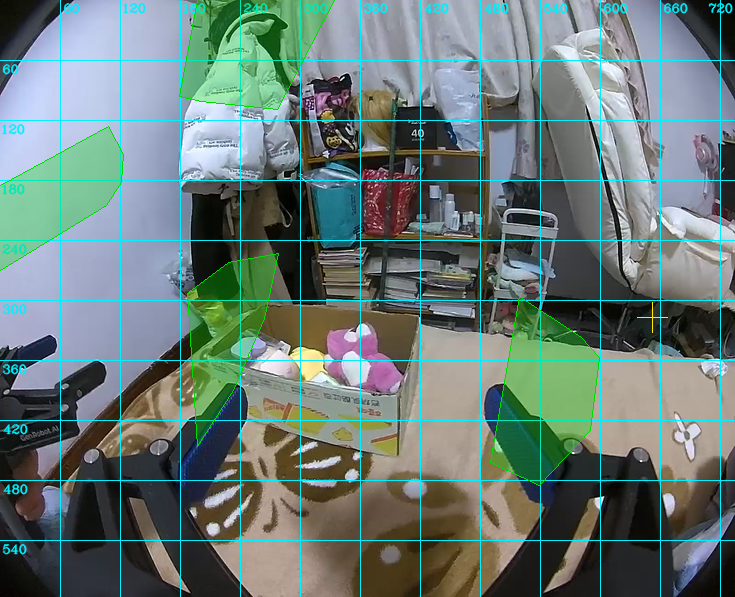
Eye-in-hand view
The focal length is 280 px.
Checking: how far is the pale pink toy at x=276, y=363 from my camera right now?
approximately 30.9 centimeters
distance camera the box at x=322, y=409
approximately 27.8 centimeters
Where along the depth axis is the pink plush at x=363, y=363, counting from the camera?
approximately 30.7 centimeters
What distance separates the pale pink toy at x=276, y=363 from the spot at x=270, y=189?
approximately 95.6 centimeters
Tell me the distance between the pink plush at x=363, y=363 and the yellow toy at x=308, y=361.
approximately 11.2 centimeters
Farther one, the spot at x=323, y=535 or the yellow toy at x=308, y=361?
the yellow toy at x=308, y=361
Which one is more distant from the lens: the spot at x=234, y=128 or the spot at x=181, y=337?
the spot at x=181, y=337
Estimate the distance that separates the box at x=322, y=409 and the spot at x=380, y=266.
approximately 91.2 centimeters
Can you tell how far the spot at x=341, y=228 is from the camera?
approximately 104.1 centimeters
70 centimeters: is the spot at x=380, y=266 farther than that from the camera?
yes
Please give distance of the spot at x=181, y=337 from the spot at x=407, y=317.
approximately 125.1 centimeters
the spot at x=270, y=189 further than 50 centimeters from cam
yes
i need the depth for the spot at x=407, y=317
approximately 35.8 centimeters
